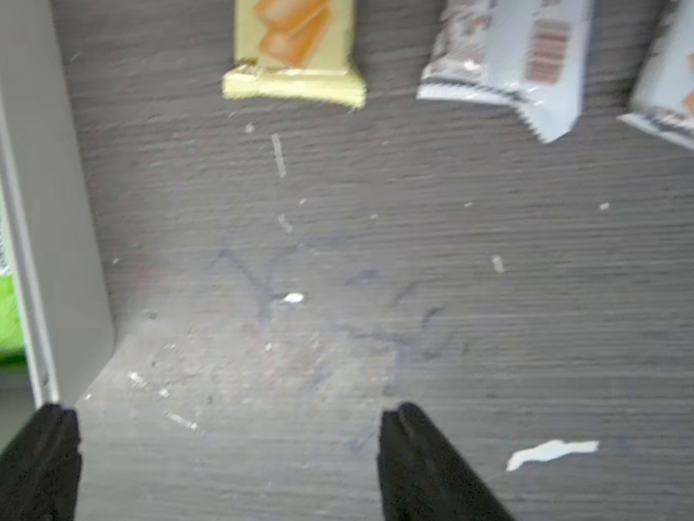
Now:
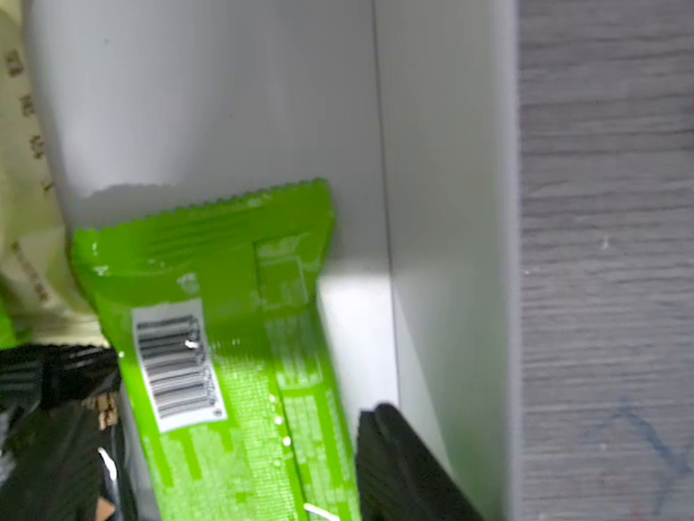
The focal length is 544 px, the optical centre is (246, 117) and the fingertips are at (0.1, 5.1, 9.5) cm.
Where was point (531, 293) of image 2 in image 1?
[153, 178]
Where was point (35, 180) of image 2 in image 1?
out of view
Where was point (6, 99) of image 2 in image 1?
out of view
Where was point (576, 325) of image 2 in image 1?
[185, 197]
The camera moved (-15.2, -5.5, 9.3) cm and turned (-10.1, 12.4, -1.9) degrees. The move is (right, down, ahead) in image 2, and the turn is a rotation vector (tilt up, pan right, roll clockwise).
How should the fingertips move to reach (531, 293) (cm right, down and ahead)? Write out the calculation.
In image 1: (153, 178)
Lens distortion: small
Corrected for the turn = (153, 178) rotated by (10.1, -12.4, 1.9) degrees = (25, 77)
Shift in x = 25 - 531 = -506 px
Pixels from centre = 25 - 246 = -221 px
Depth = (focal length × move right - pixels from centre × move ahead) / shift = (544 × (-15.2) - (-221) × 9.3) / (-506) = (-8268.8 - (-2055.3)) / (-506) = -6213.5 / (-506) = 12.3 cm
Right of the camera ≈ 6.5 cm
Down from the camera ≈ 3.7 cm
Offset = (right, down, depth) - fingertips = (6.5, 3.7, 12.3) - (0.1, 5.1, 9.5) = (6.4, -1.4, 2.8) cm
Between the fingers? no
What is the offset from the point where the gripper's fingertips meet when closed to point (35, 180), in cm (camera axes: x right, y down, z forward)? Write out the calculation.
In image 1: out of view, so can't triangulate
Depth by eye ≈ 10.2 cm
Right of the camera = (x - centre x) × depth / focal length = (35 - 246) × 10.2 / 544 = -4.0 cm
Down from the camera = (y - centre y) × depth / focal length = (180 - 117) × 10.2 / 544 = 1.2 cm
Offset = (right, down, depth) - fingertips = (-4.0, 1.2, 10.2) - (0.1, 5.1, 9.5) = (-4.1, -3.9, 0.7) cm
Between the fingers? no
